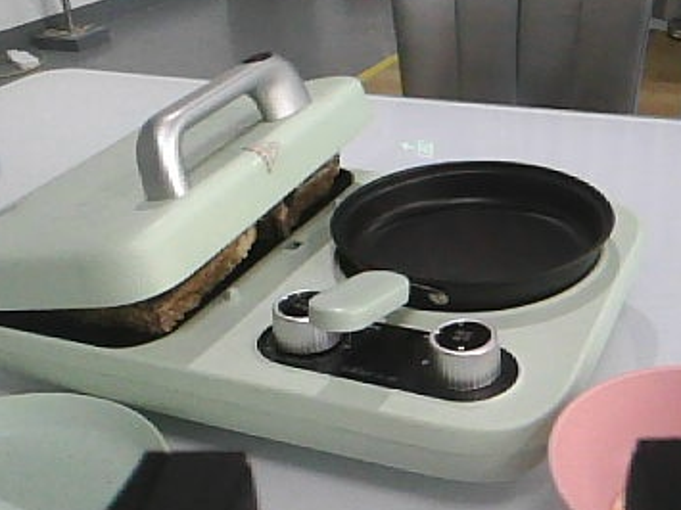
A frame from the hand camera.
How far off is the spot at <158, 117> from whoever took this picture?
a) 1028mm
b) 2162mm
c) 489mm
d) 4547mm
c) 489mm
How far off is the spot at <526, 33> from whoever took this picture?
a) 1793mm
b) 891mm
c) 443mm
a) 1793mm
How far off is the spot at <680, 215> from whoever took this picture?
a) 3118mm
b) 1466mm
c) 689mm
c) 689mm
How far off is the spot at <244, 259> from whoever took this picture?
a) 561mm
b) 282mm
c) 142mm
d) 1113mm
a) 561mm
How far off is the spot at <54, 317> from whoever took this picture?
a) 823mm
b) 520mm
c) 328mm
b) 520mm
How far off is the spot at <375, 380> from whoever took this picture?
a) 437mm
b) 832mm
a) 437mm
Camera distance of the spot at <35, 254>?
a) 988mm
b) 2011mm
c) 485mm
c) 485mm
